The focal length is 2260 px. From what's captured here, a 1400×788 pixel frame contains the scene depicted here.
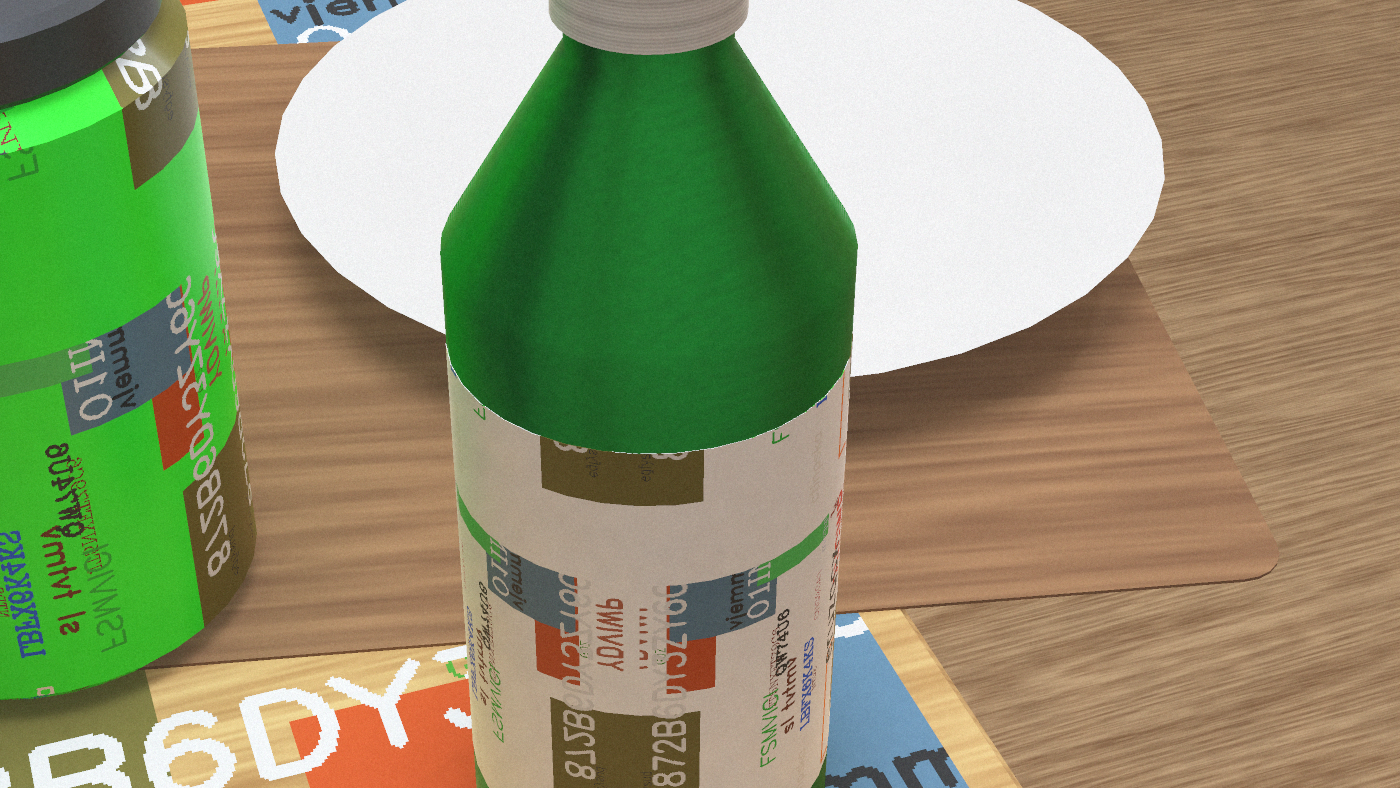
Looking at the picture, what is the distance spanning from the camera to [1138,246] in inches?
72.49

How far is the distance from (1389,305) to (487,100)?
1.289 m

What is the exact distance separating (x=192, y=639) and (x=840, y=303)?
18.2 centimetres

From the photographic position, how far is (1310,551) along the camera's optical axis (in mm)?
1533

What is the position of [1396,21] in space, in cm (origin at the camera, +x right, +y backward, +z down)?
(66.7, -217.0, -35.7)

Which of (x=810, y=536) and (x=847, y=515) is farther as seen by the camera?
(x=847, y=515)

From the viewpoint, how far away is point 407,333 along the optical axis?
557 millimetres

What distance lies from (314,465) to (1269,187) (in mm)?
1528

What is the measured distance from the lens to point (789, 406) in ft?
1.156

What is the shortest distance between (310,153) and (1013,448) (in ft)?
0.651

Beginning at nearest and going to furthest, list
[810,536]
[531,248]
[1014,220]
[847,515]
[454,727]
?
[531,248]
[810,536]
[454,727]
[847,515]
[1014,220]

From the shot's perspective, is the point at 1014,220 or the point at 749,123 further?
the point at 1014,220

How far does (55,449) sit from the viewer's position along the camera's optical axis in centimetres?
41.3

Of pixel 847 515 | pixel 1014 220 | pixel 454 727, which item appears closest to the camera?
pixel 454 727

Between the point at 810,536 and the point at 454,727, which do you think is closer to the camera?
the point at 810,536

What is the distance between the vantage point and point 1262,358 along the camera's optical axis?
1716 millimetres

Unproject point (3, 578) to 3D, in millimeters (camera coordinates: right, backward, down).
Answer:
(-131, -426, 35)

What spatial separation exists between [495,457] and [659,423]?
0.032 metres

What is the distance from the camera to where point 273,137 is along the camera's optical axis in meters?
0.633

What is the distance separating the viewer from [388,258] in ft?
1.813

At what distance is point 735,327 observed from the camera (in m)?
0.339

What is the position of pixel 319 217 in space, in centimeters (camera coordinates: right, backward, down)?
(-9.4, -55.8, -4.3)

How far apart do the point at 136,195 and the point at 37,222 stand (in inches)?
0.78
